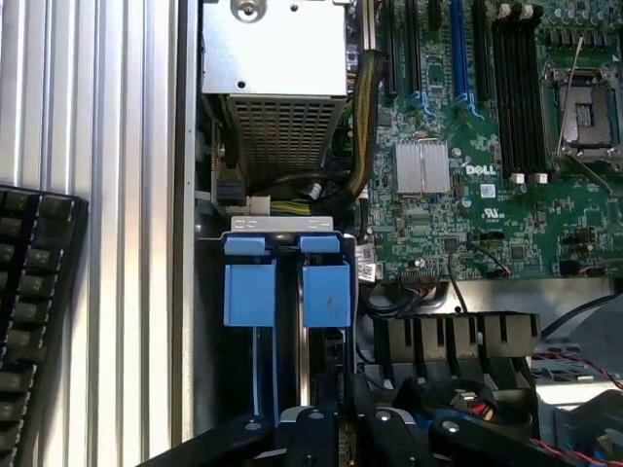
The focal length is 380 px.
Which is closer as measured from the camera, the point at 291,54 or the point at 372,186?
the point at 291,54

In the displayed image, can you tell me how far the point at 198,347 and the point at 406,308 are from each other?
0.182m

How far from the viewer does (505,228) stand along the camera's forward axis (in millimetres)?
318

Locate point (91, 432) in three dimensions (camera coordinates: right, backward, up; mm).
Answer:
(-173, -299, -154)

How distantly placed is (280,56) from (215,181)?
6.2cm

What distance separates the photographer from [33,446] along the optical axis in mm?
280

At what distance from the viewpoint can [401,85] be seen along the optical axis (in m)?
0.322

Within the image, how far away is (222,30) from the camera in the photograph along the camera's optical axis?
162 millimetres

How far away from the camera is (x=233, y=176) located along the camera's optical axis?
20.5 centimetres

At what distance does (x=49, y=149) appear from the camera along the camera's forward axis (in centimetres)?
31.4

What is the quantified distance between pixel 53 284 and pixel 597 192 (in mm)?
447

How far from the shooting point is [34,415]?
278 mm

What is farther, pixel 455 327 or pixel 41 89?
pixel 41 89

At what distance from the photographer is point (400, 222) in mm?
307

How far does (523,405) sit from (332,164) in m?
0.189

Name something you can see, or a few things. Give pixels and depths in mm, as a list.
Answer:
- black keyboard [29, 321]: 269 mm

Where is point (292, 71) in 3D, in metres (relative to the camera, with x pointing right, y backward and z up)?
(-0.008, -0.163, 0.071)

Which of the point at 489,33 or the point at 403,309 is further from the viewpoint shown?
the point at 489,33
